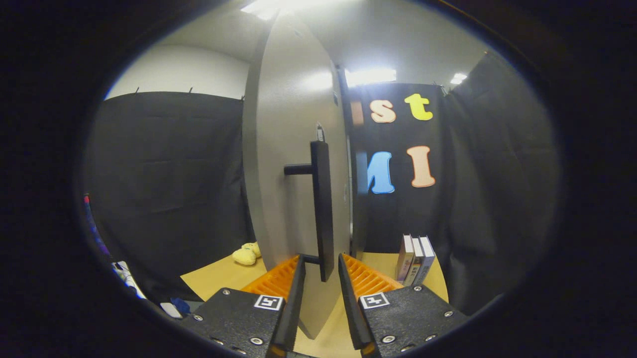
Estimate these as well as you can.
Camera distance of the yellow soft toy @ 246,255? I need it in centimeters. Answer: 70.2 centimeters
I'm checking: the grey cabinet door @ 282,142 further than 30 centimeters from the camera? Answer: no
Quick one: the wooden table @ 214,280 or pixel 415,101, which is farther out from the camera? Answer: pixel 415,101
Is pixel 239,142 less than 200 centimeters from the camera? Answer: yes
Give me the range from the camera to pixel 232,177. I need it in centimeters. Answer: 118.5 centimeters
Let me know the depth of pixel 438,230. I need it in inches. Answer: 35.2 inches
